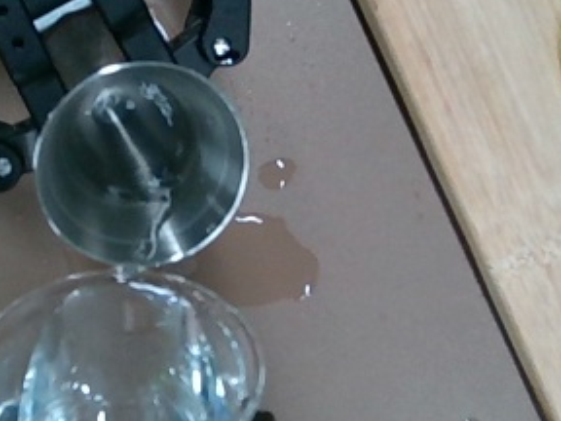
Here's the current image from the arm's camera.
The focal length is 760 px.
grip width for the shiny cone-shaped metal cup at pixel (141,154): 4.3 cm
depth reading for the shiny cone-shaped metal cup at pixel (141,154): 15.7 cm
